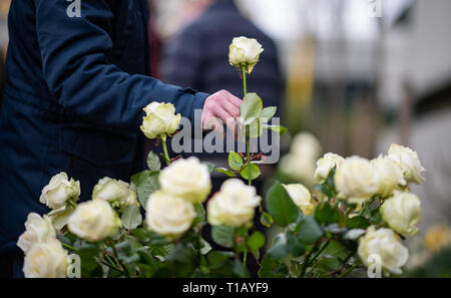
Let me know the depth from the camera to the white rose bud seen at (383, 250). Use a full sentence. The camera is separated from the white rose bud seen at (383, 250) by 93 centimetres.
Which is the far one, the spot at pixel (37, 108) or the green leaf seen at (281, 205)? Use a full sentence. Of the spot at pixel (37, 108) and the green leaf seen at (281, 205), the camera is farther from the spot at pixel (37, 108).
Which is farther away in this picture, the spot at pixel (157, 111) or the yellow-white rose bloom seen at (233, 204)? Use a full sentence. Looking at the spot at pixel (157, 111) and the yellow-white rose bloom seen at (233, 204), the one further back is the spot at pixel (157, 111).
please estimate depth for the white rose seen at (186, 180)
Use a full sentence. Along the camera's viewing axis, the white rose seen at (186, 180) is 88 centimetres out.
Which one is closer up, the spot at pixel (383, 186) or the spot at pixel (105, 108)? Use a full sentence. Of the spot at pixel (383, 186) and the spot at pixel (105, 108), the shallower in depth is the spot at pixel (383, 186).
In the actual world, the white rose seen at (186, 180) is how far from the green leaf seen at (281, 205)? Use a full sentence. Taking depth into account, the white rose seen at (186, 180) and the green leaf seen at (281, 205) are 17 centimetres apart.
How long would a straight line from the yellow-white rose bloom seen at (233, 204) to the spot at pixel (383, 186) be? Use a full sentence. Taking depth into account, the yellow-white rose bloom seen at (233, 204) and the spot at pixel (383, 186) are 22 centimetres apart.
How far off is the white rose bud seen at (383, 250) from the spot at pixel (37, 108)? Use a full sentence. Going straight from the spot at pixel (37, 108) to the white rose bud seen at (383, 250) covers 79 centimetres.
